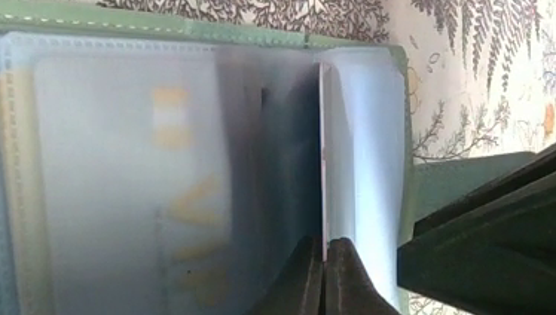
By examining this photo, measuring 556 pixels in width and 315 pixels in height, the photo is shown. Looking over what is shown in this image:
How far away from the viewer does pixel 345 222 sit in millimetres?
172

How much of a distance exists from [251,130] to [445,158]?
12.0 cm

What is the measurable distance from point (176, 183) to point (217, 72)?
27 millimetres

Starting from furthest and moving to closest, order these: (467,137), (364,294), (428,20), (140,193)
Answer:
(467,137) > (428,20) > (140,193) > (364,294)

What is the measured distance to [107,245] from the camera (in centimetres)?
12.3

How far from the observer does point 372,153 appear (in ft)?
0.601

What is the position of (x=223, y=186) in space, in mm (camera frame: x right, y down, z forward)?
(-12, 7, 145)

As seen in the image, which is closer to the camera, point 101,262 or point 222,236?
point 101,262

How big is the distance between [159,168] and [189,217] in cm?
1.3

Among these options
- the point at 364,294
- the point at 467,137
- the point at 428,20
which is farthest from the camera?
the point at 467,137

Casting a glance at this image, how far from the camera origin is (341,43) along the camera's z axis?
186mm

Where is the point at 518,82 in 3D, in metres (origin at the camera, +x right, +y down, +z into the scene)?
(0.123, -0.038, 0.318)

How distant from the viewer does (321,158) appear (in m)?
0.165

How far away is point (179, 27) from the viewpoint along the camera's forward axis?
0.138 meters

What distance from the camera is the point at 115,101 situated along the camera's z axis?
124 mm

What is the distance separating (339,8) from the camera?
0.613ft

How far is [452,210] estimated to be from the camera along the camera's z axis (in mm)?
199

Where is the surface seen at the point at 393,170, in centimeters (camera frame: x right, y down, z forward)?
(3.5, 0.4, 19.2)

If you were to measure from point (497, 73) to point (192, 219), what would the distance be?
0.204 meters

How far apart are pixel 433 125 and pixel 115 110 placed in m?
0.146

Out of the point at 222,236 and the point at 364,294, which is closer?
the point at 364,294

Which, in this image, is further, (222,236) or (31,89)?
(222,236)
